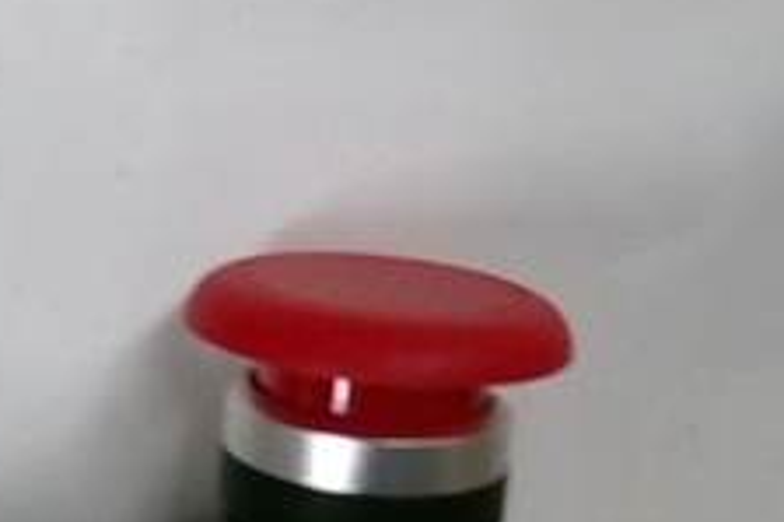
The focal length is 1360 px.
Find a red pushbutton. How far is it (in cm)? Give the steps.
Pixel: (365, 341)
Endpoints: (215, 345), (568, 345)
Span in pixels = 568 − 215 = 353 px
Physical span ≈ 3.5 cm
Distance = focal length × physical span / span in pixels = 1360 × 3.5 / 353 = 13.5 cm
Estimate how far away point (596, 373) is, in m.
0.16
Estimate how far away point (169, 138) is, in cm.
15.0
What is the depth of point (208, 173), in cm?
15.1
